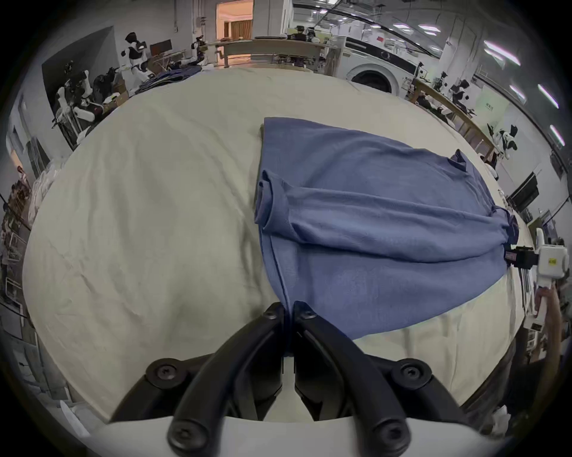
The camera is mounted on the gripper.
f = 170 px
(1) Which of the spot at pixel (328, 108) and the spot at pixel (308, 158) is at the front, depth-wise? Return JSON.
Solution: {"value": "spot at pixel (308, 158)"}
(2) From where this photo was taken, how far away is the spot at pixel (269, 293), in centimeters? Return JSON.
Solution: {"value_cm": 12.5}
(3) How much distance separates the camera from the spot at pixel (316, 185), in centimeters? Return JSON.
Solution: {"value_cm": 18.8}
